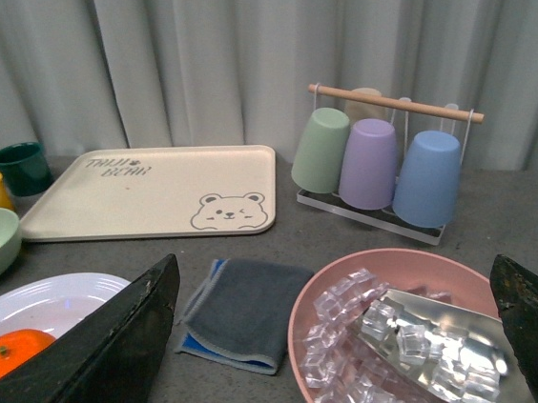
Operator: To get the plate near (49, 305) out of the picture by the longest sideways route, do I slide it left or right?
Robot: right
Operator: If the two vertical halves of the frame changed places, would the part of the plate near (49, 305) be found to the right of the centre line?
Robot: yes
